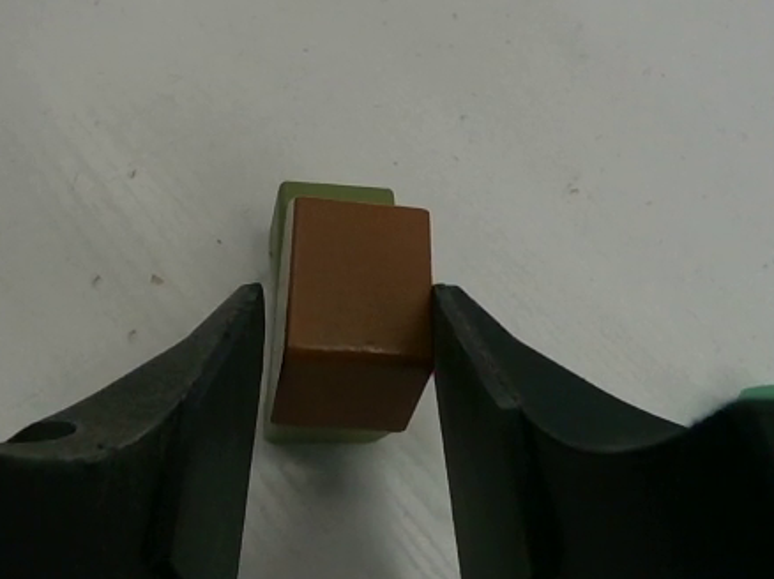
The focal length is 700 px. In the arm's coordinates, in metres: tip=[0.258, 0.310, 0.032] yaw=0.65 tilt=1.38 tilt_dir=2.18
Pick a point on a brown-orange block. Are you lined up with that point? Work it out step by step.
Brown-orange block: pixel (352, 297)
Where the gripper would land if it went straight down: (352, 285)
Gap right in the image ≈ -0.001 m
Gap up in the image ≈ -0.005 m
Image right, in the arm's axes = (cos(yaw), sin(yaw)) = (cos(0.65), sin(0.65)) = (0.796, 0.605)
Image up, in the arm's axes = (-sin(yaw), cos(yaw)) = (-0.605, 0.796)
Move = gap right × image right + gap up × image up = -0.001 × (0.796, 0.605) + (-0.005) × (-0.605, 0.796) = (0.002, -0.005) m
New position = tip + move = (0.258, 0.310) + (0.002, -0.005) = (0.260, 0.305) m
Length of the move = √(0.002² + (-0.005)²) = 0.005 m
Lined up (within 0.02 m)? 0.005 < 0.02, so yes
